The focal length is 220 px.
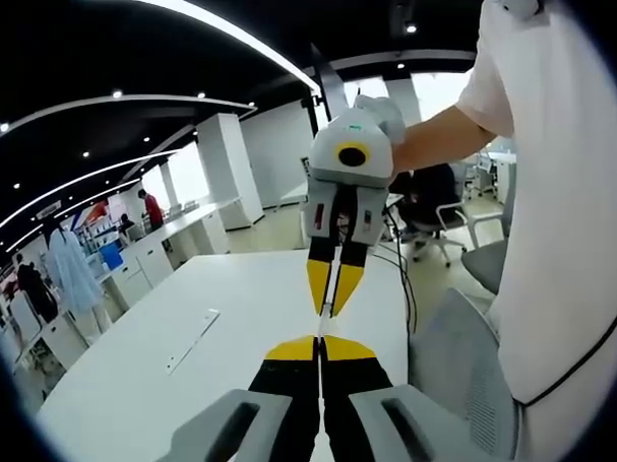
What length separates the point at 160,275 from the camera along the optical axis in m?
2.085

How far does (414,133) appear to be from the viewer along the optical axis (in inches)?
9.90

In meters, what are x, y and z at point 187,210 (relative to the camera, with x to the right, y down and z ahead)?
(-2.637, -0.454, 4.136)

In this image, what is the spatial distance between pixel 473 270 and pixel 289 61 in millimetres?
2977

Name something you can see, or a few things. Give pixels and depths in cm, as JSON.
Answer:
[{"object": "flat strip", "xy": [189, 340], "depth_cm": 52.8}, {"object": "worktop", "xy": [238, 297], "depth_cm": 72.3}]

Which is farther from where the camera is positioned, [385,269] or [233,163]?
[233,163]

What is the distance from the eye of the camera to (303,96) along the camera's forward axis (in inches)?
155.55

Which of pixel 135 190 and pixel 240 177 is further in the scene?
pixel 135 190

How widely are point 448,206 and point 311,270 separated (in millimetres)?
1713

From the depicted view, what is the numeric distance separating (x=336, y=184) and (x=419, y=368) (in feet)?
1.210

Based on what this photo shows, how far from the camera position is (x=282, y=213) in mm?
4653

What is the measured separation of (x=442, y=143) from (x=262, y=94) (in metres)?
4.714

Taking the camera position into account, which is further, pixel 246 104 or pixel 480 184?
pixel 246 104

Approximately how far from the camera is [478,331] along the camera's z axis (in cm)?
21.6

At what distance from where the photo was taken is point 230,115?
152.82 inches

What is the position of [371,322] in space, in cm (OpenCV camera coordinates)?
(15.4, 22.4, 47.7)

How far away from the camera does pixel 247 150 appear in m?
4.741

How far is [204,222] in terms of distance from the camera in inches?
115.79
